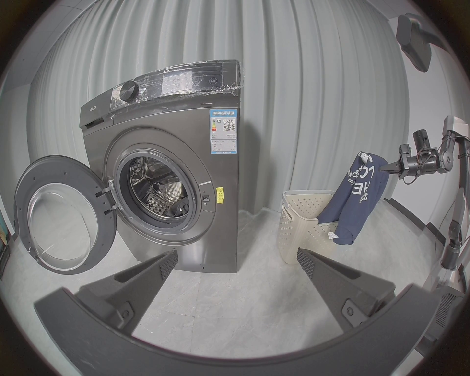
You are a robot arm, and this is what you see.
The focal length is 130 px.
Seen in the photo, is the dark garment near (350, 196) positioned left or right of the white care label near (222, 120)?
Right

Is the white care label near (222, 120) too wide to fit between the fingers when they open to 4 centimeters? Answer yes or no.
Yes

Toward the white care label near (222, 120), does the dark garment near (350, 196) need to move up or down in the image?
Up

